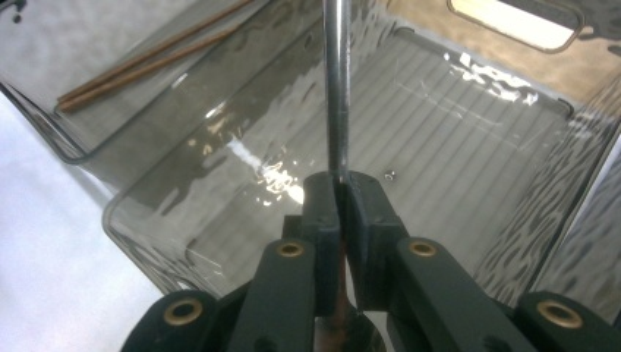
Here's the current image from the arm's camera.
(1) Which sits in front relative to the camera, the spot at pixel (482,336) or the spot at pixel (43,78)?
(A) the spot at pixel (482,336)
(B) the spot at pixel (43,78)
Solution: (A) the spot at pixel (482,336)
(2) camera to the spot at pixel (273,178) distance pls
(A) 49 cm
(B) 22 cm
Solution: (B) 22 cm
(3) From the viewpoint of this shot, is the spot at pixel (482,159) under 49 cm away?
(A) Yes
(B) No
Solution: (A) Yes
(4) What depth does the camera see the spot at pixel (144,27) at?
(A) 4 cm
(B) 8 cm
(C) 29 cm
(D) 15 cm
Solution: (C) 29 cm
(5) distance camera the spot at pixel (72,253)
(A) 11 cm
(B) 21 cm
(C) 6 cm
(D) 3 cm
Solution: (B) 21 cm
